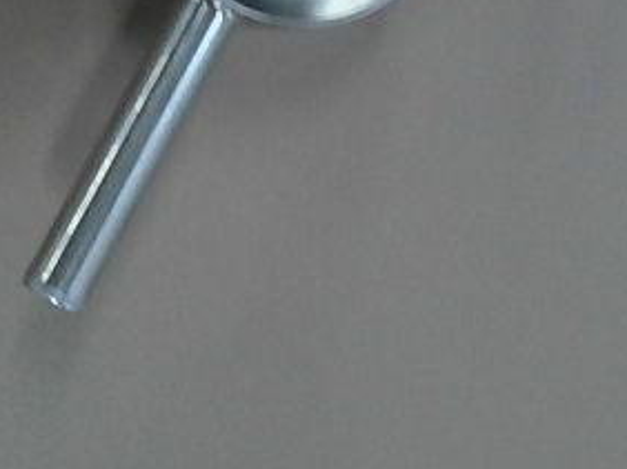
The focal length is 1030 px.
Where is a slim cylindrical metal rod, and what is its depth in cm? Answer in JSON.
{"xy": [63, 274], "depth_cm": 33.6}
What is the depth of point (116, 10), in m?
0.34
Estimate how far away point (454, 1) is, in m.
0.35
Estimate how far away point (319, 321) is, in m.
0.36
